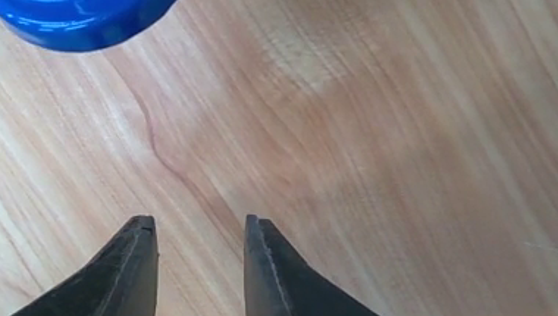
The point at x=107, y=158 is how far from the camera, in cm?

17.3

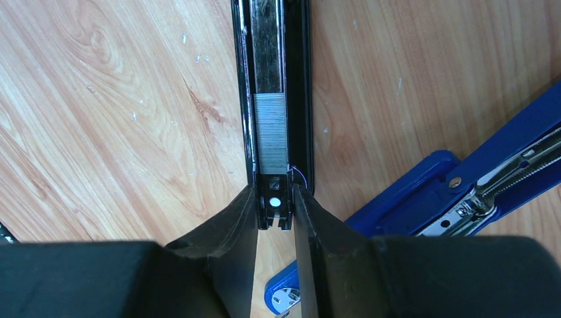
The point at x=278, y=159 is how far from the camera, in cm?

13.0

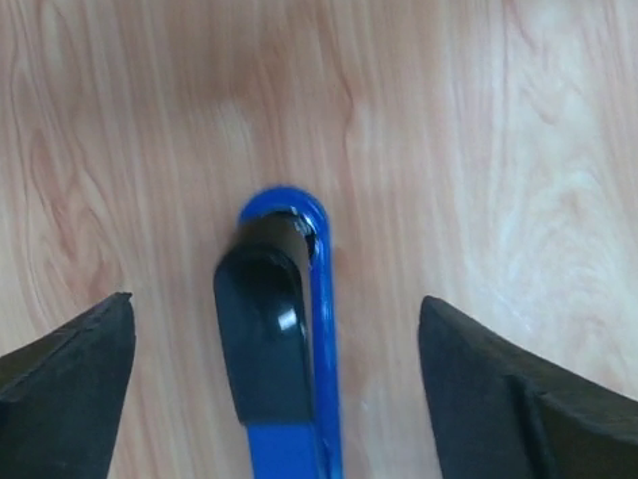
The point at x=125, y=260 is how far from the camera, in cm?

24.1

